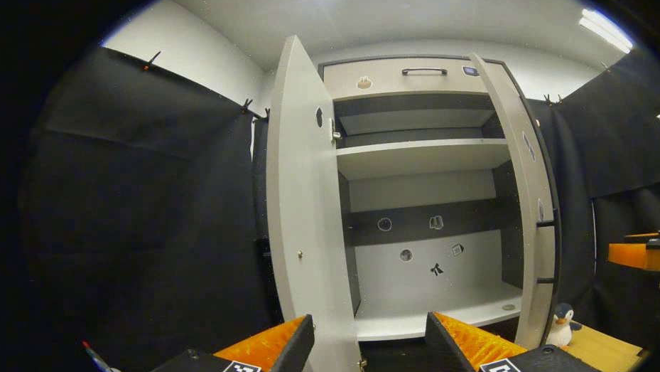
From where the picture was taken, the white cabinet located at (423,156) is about 20.0 inches away.
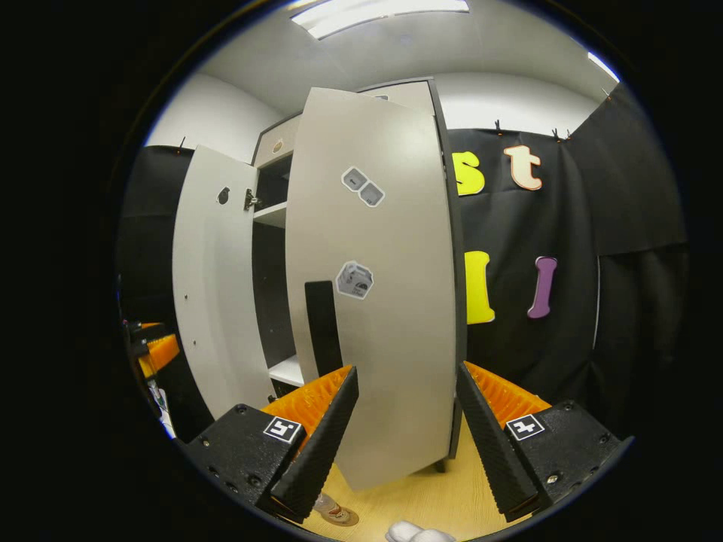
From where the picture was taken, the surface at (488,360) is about 31.0 inches away.
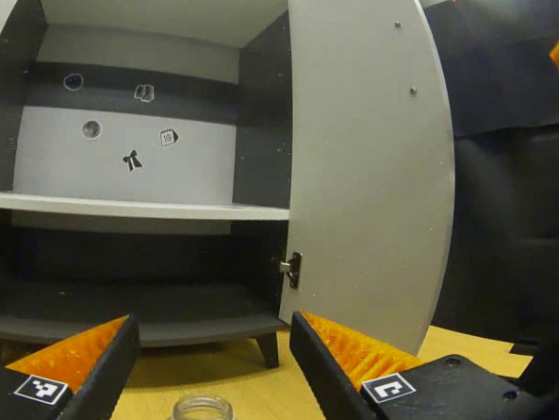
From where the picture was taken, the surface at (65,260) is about 19.3 inches away.
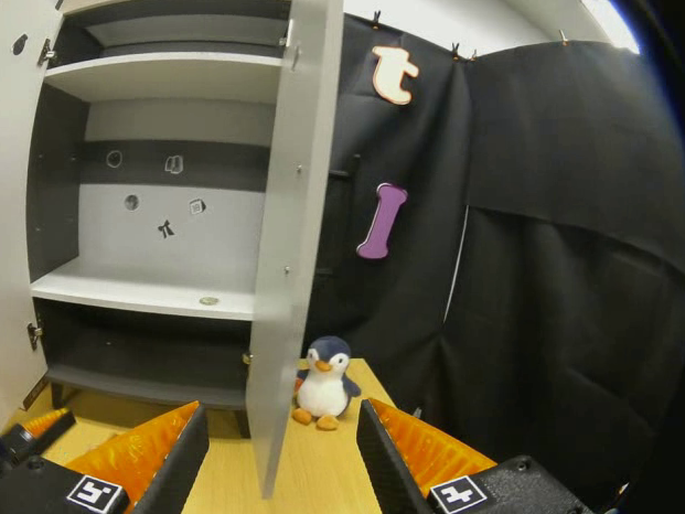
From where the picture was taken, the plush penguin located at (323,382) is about 25.9 inches away.
